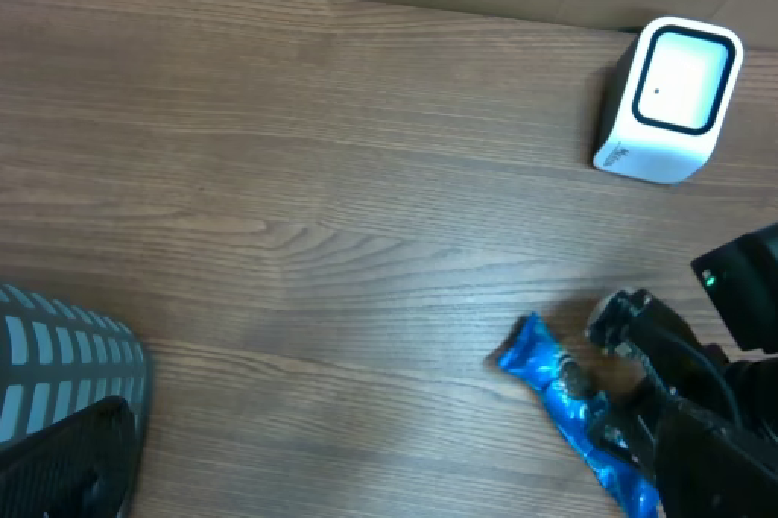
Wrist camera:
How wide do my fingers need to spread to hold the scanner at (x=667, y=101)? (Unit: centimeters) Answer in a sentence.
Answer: To fit around the scanner at (x=667, y=101), the fingers should spread 9.3cm.
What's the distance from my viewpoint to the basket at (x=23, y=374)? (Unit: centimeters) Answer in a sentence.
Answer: From the viewpoint of this photo, the basket at (x=23, y=374) is 25.1cm away.
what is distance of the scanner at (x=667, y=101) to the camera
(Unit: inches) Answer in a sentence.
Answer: The distance from the camera to the scanner at (x=667, y=101) is 16.7in.
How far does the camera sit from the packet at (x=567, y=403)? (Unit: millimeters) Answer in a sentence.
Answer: The distance between the lens and the packet at (x=567, y=403) is 420mm.
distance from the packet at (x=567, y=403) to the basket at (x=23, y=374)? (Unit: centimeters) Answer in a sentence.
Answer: Measured in 3D, the distance from the packet at (x=567, y=403) to the basket at (x=23, y=374) is 38.6cm.
